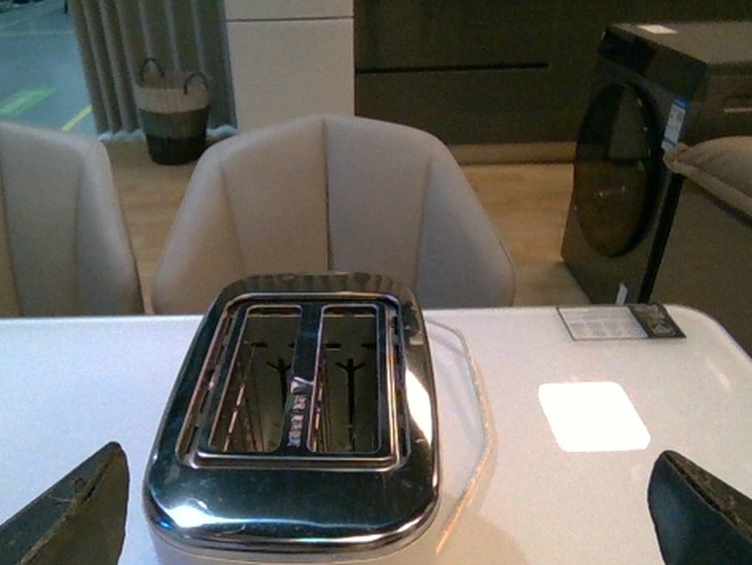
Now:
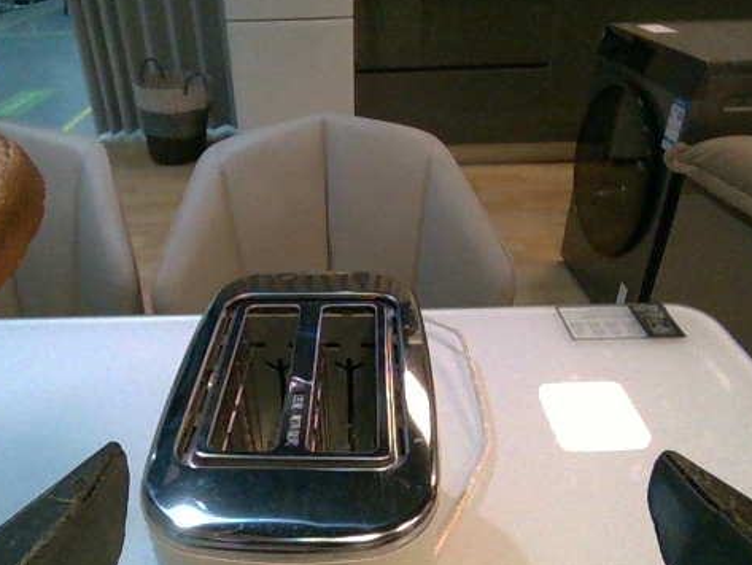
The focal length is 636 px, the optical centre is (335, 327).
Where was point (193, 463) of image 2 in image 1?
[194, 464]
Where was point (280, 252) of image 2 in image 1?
[280, 252]
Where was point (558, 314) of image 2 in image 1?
[559, 314]
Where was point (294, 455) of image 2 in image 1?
[296, 456]
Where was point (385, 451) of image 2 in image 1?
[386, 451]
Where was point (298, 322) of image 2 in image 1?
[299, 322]
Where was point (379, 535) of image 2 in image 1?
[381, 536]
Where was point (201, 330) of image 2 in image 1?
[202, 330]
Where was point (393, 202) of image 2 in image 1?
[393, 203]
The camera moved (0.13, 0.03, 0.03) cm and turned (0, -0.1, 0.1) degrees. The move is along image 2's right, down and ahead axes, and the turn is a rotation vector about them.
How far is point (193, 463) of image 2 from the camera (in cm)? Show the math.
Same point in image 1: (194, 464)
Lens distortion: small
With the camera's turn undone = (194, 464) rotated by (0, 0.1, -0.1) degrees = (195, 464)
Disparity in x = 195 - 193 = 2 px, too small to triangulate
Depth by eye ~ 31.8 cm
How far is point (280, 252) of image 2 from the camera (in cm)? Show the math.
Same point in image 1: (280, 252)
Lens distortion: small
With the camera's turn undone = (280, 252) rotated by (0, 0.1, -0.1) degrees = (281, 252)
Disparity in x = 281 - 280 = 1 px, too small to triangulate
Depth by eye ~ 92.5 cm
